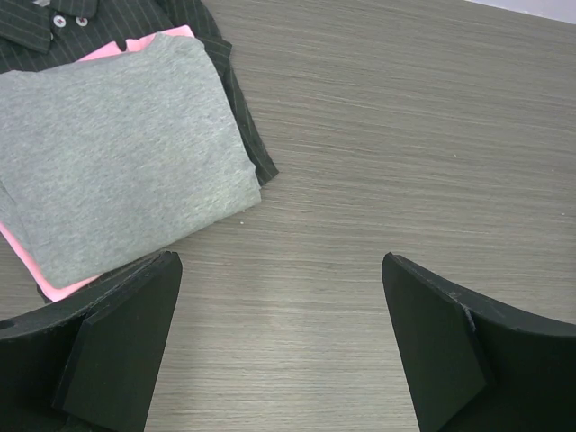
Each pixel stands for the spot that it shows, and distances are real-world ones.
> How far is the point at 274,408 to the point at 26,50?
The point at 26,50 lies at a distance from the point at 274,408 of about 47.0 cm.
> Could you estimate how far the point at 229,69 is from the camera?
Looking through the camera, the point at 229,69 is about 43.4 cm away.
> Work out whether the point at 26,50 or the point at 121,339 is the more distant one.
Of the point at 26,50 and the point at 121,339, the more distant from the viewpoint is the point at 26,50.
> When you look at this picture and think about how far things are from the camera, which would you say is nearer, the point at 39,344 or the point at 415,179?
Of the two, the point at 39,344 and the point at 415,179, the one nearest the camera is the point at 39,344.
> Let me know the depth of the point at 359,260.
Seen from the camera, the point at 359,260 lies at a depth of 41.6 cm.
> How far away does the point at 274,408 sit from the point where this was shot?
Along the camera's viewing axis, the point at 274,408 is 36.4 cm out.
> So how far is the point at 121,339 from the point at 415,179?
A string stretched from the point at 121,339 to the point at 415,179 would measure 42.2 cm.
